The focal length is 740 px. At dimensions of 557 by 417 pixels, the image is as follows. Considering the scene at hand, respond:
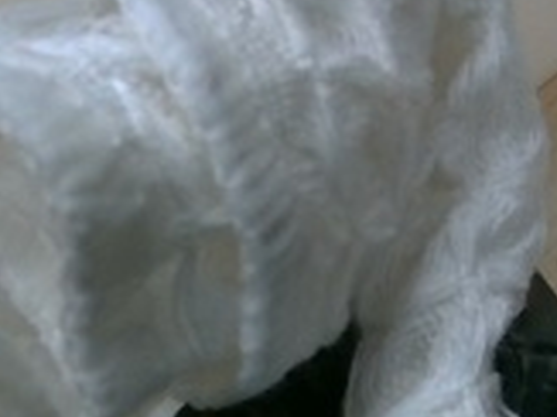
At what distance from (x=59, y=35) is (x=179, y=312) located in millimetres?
26

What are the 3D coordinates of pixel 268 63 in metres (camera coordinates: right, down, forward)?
(-0.001, -0.012, 0.063)

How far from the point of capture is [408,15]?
7.1cm

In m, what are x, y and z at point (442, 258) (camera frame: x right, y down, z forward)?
(0.017, 0.005, 0.073)

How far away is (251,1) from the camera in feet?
0.212

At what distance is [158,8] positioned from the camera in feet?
0.208

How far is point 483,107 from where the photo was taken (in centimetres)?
7.6

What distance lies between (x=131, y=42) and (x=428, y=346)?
38 mm

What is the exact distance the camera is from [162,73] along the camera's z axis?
0.062 meters

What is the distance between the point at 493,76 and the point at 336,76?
0.069 ft

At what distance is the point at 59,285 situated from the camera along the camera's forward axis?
67 millimetres

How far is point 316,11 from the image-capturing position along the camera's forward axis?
66 millimetres

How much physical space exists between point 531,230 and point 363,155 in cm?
2.2

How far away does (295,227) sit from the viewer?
65mm

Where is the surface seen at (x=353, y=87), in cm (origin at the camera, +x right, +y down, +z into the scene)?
(0.7, -1.1, 6.5)

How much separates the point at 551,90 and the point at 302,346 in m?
0.104

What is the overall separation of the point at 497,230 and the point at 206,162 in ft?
0.103

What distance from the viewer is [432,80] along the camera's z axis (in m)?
0.074
